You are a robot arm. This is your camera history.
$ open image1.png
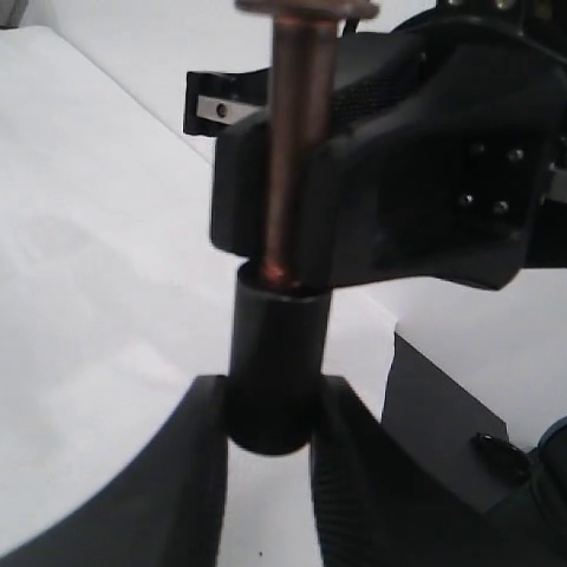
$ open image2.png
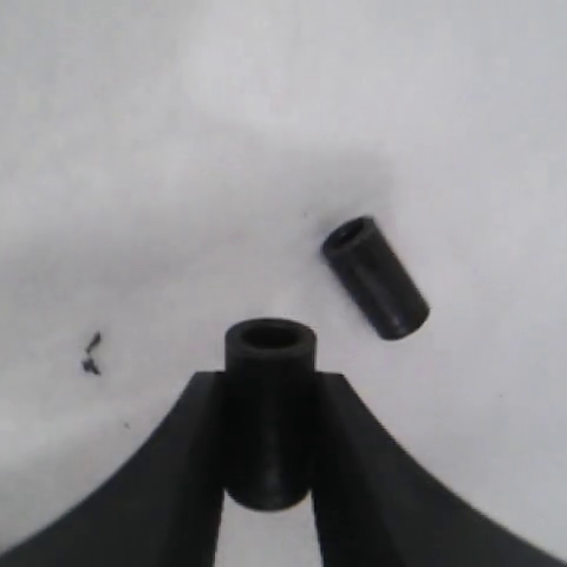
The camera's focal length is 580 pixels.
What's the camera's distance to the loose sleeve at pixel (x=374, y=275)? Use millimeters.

193

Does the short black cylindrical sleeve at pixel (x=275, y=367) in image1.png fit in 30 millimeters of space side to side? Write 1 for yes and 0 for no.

1

